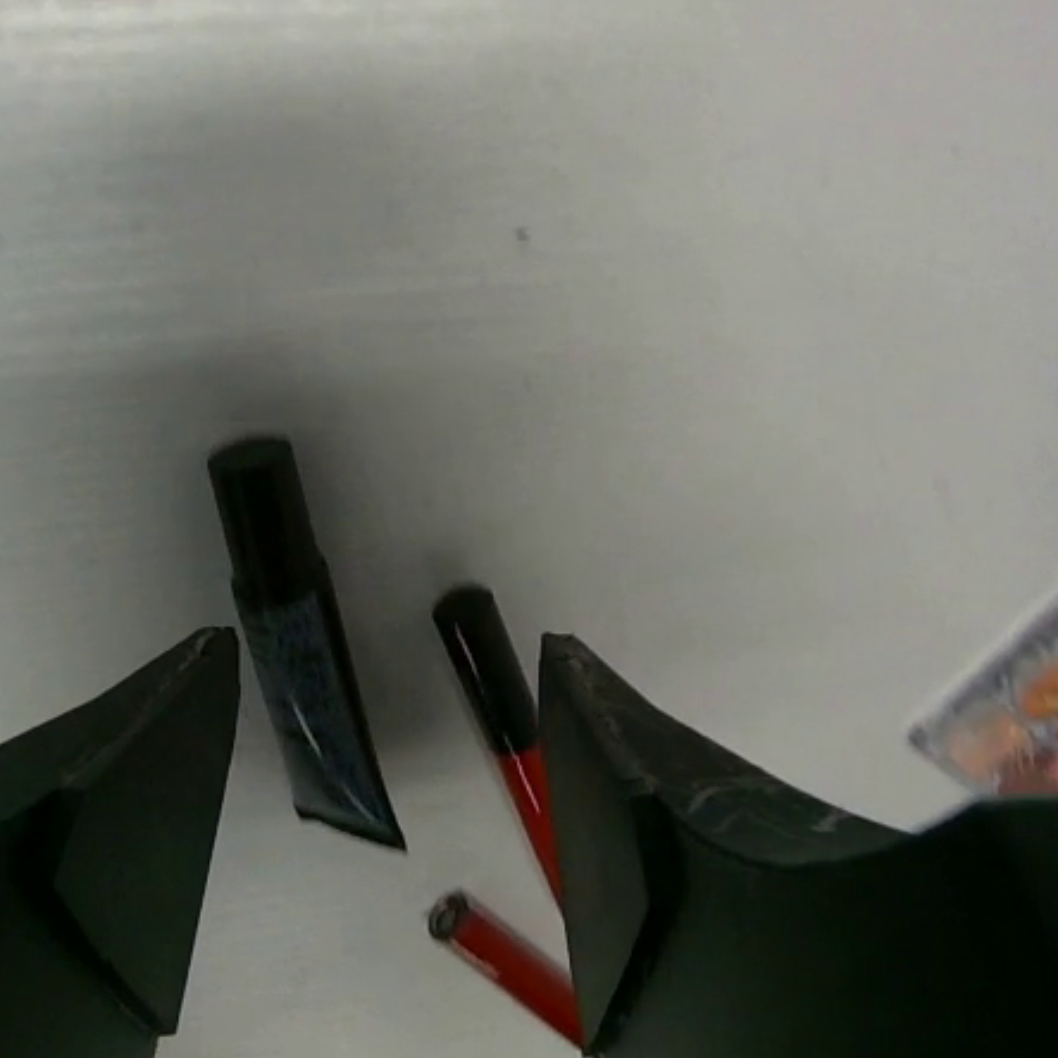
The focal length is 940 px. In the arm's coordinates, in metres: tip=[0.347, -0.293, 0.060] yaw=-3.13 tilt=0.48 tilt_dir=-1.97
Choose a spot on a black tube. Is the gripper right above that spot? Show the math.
Black tube: pixel (284, 594)
Spot straight below the gripper: (349, 537)
Error right in the picture ≈ -0.014 m
Error up in the picture ≈ -0.003 m
Picture right, in the arm's axes = (cos(yaw), sin(yaw)) = (cos(-3.13), sin(-3.13)) = (-1.000, -0.012)
Picture up, in the arm's axes = (-sin(yaw), cos(yaw)) = (0.012, -1.000)
Move = error right * picture right + error up * picture up = -0.014 * (-1.000, -0.012) + (-0.003) * (0.012, -1.000) = (0.014, 0.003) m
Goal = tip + move = (0.347, -0.293) + (0.014, 0.003) = (0.361, -0.290) m
Distance to move = sqrt(0.014^2 + 0.003^2) = 0.014 m
Lined up (within 0.02 m)? 0.014 < 0.02, so yes
